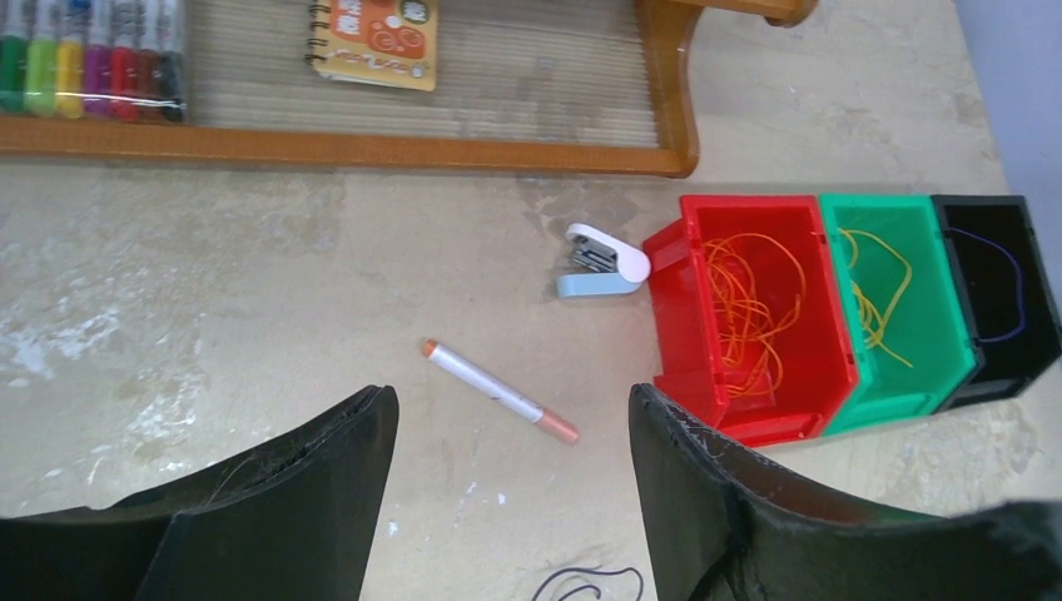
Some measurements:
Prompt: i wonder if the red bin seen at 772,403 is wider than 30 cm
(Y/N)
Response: N

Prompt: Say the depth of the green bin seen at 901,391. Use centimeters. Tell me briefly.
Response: The camera is separated from the green bin seen at 901,391 by 45.9 cm.

